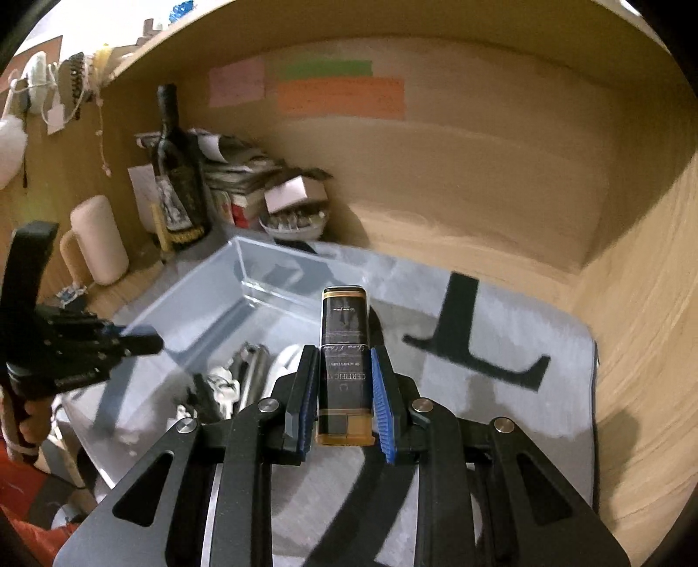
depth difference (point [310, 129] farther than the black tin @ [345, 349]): 25 cm.
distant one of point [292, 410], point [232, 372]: Point [232, 372].
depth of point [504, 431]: 6 cm.
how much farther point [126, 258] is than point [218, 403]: 17 cm.
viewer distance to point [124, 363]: 22 cm.
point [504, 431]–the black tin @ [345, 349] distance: 8 cm.
